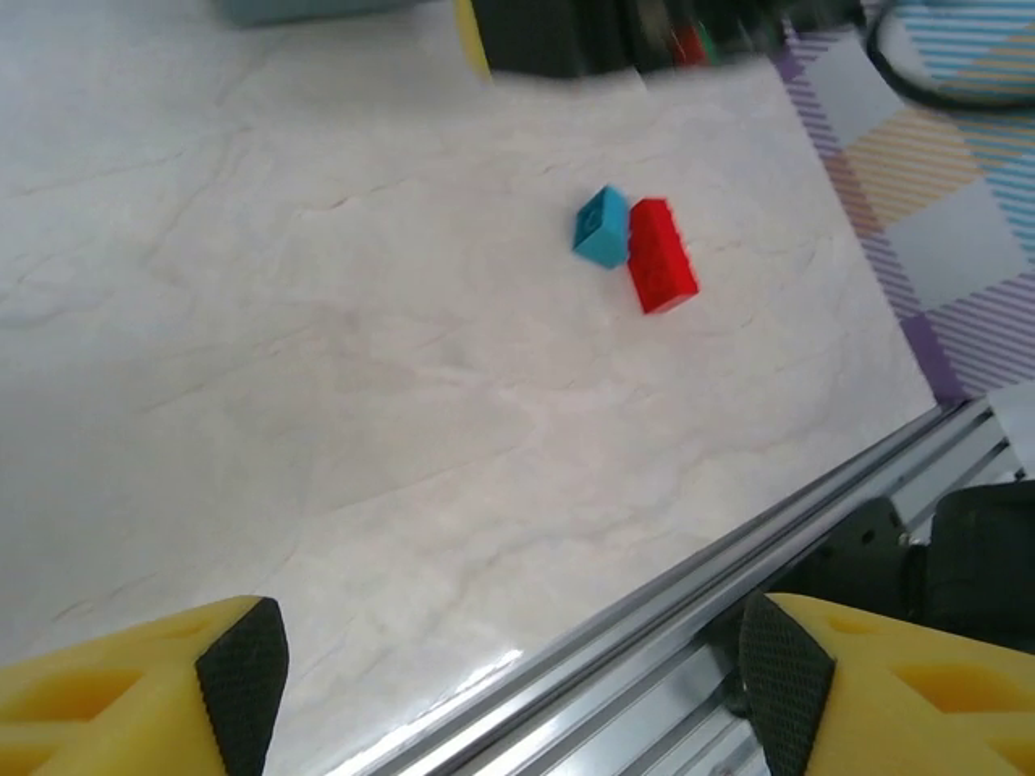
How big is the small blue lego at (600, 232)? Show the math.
Real size: about 4.3 cm
Endpoints: (600, 189), (600, 264)
Apparent size = 264 - 189 = 75 px
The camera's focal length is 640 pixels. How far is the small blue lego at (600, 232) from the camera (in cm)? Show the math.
Depth = focal length * real size / apparent size = 640 * 4.3 / 75 = 36.7 cm
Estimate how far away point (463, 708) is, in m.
0.27
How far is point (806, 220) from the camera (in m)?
0.51
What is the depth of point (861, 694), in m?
0.06
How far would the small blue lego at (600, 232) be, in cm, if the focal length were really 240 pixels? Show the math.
Depth = focal length * real size / apparent size = 240 * 4.3 / 75 = 13.8 cm
